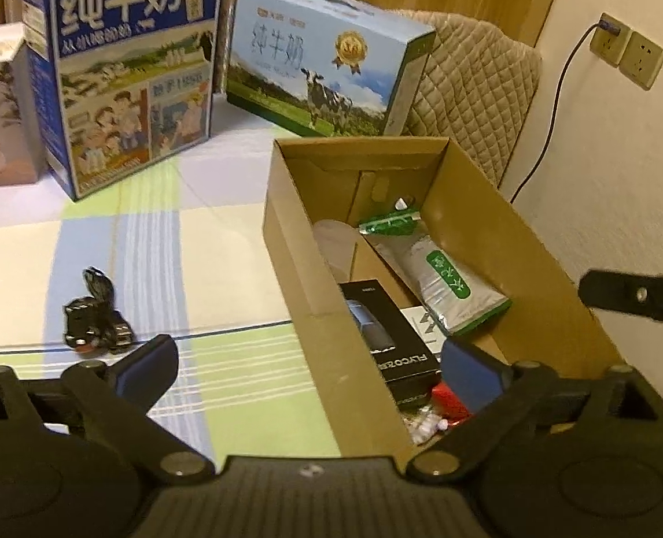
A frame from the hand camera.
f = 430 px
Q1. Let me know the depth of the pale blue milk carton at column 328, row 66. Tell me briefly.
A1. The pale blue milk carton at column 328, row 66 sits 53.6 cm from the camera.

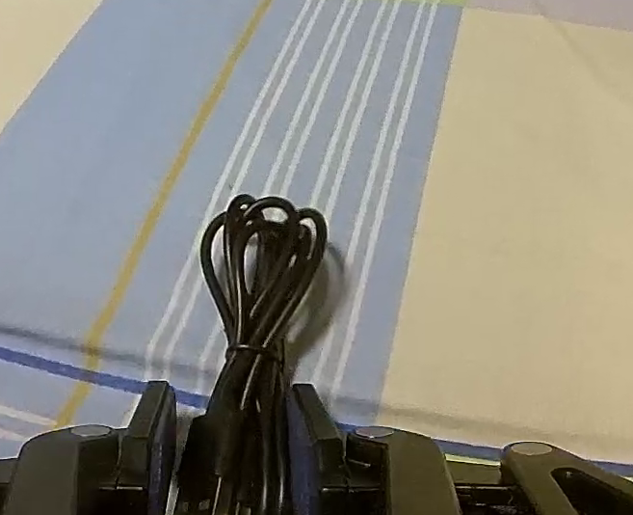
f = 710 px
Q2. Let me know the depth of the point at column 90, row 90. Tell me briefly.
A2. The point at column 90, row 90 sits 24.3 cm from the camera.

